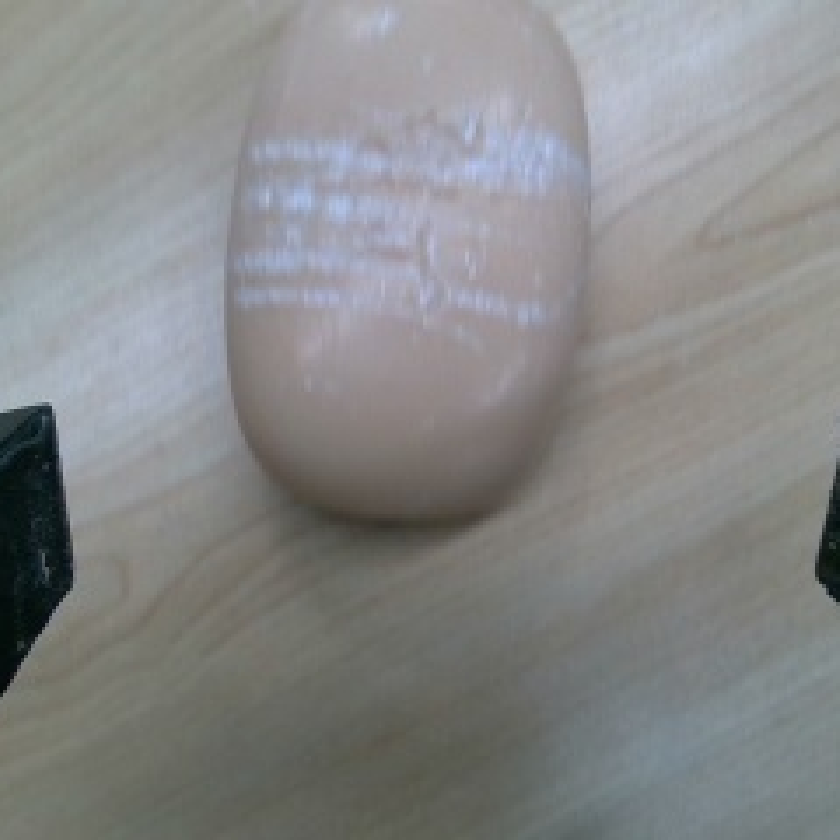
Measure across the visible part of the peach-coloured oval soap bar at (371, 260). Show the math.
Actual size ≈ 5.6 cm
Endpoints: (229, 260), (586, 260)
Size in pixels = 586 - 229 = 357 px
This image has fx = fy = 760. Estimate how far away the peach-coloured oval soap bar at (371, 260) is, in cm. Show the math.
Distance from the camera = focal length * actual size / size in pixels = 760 * 5.6 / 357 = 11.9 cm
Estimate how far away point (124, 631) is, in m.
0.138
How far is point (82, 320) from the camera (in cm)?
14.2
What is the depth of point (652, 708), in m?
0.136
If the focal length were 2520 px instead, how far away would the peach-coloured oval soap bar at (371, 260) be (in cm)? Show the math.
Distance from the camera = focal length * actual size / size in pixels = 2520 * 5.6 / 357 = 39.5 cm
